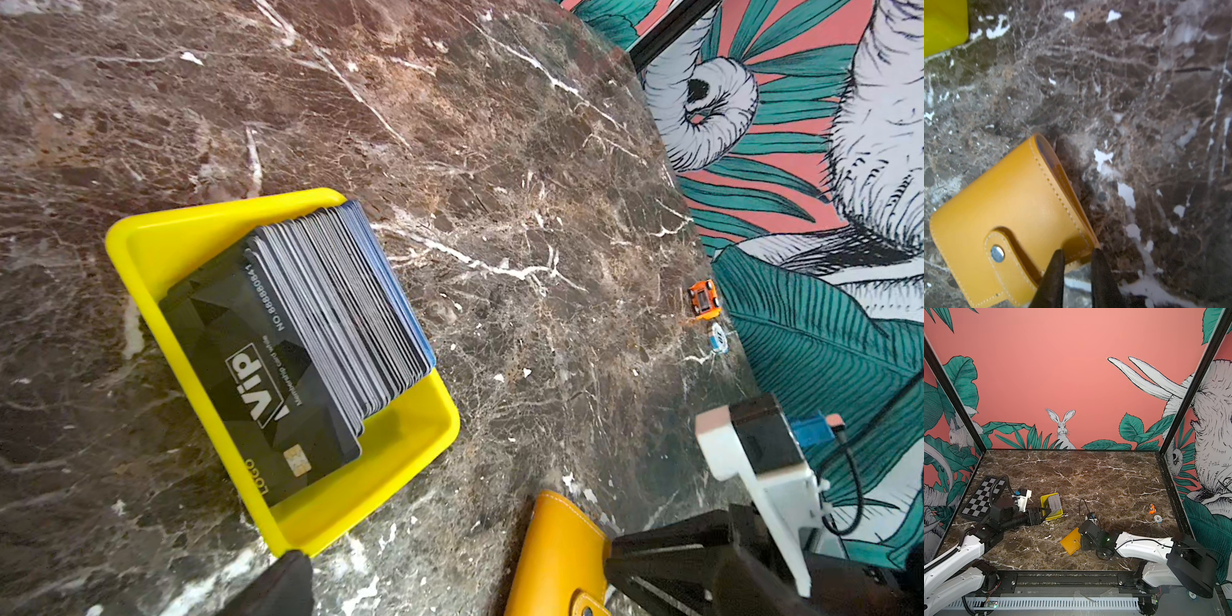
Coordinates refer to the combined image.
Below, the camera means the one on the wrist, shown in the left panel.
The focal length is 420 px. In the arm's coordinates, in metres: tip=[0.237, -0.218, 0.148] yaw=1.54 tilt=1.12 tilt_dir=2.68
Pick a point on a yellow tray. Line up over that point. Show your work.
Yellow tray: at (404, 451)
Spot straight below the gripper: (299, 572)
Offset right in the picture ≈ 0.028 m
Offset up in the picture ≈ 0.048 m
Picture right, in the arm's axes = (cos(yaw), sin(yaw)) = (cos(1.54), sin(1.54)) = (0.031, 1.000)
Picture up, in the arm's axes = (-sin(yaw), cos(yaw)) = (-1.000, 0.031)
Move = offset right × picture right + offset up × picture up = 0.028 × (0.031, 1.000) + 0.048 × (-1.000, 0.031) = (-0.047, 0.029) m
Goal = tip + move = (0.237, -0.218) + (-0.047, 0.029) = (0.190, -0.189) m
Distance to move = √((-0.047)² + 0.029²) = 0.055 m
Already lined up (within 0.02 m)? 0.055 ≥ 0.02, so no
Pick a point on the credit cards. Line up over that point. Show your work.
Credit cards: at (310, 330)
Spot straight below the gripper: (299, 572)
Offset right in the picture ≈ -0.030 m (as if seen from straight overhead; perspective puts the point's pixel right of the landing spot)
Offset up in the picture ≈ 0.081 m
Picture right, in the arm's axes = (cos(yaw), sin(yaw)) = (cos(1.54), sin(1.54)) = (0.031, 1.000)
Picture up, in the arm's axes = (-sin(yaw), cos(yaw)) = (-1.000, 0.031)
Move = offset right × picture right + offset up × picture up = -0.030 × (0.031, 1.000) + 0.081 × (-1.000, 0.031) = (-0.082, -0.027) m
Goal = tip + move = (0.237, -0.218) + (-0.082, -0.027) = (0.155, -0.245) m
Distance to move = √((-0.082)² + (-0.027)²) = 0.086 m
Already lined up (within 0.02 m)? 0.086 ≥ 0.02, so no
